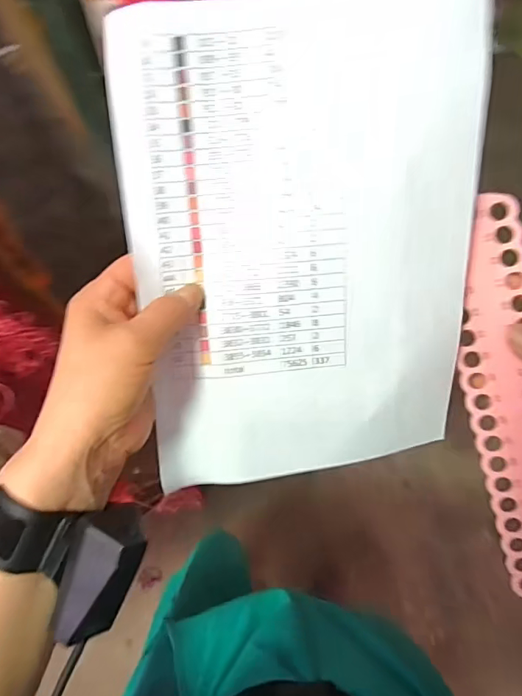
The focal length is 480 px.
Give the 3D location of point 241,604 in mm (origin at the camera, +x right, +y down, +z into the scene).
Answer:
(-19, 240, 467)

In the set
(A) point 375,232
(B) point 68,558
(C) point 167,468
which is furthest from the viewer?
(C) point 167,468

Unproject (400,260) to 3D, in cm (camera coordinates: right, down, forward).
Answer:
(8.5, -5.4, 29.6)

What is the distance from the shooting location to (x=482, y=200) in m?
0.326

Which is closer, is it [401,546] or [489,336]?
[489,336]

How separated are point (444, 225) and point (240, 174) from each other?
0.414 ft

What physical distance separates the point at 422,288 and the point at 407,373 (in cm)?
6.0

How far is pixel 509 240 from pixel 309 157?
0.152m

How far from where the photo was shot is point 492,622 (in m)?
1.292

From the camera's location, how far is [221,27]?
0.262 meters

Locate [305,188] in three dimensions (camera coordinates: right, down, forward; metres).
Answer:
(0.026, -0.094, 0.280)

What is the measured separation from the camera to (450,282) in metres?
0.310

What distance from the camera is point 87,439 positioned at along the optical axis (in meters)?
0.248

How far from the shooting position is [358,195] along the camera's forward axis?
11.05 inches

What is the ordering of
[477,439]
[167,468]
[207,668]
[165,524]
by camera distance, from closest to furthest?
[167,468], [477,439], [207,668], [165,524]

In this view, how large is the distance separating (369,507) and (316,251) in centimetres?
123.7

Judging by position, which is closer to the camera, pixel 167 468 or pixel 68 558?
pixel 68 558

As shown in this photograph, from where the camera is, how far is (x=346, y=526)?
1.385 m

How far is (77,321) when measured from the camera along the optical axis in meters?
0.268

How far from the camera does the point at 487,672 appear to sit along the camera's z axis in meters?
1.279

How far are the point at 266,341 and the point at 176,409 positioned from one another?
2.97 inches

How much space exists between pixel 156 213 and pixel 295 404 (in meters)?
0.152

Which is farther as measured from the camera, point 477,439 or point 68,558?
point 477,439
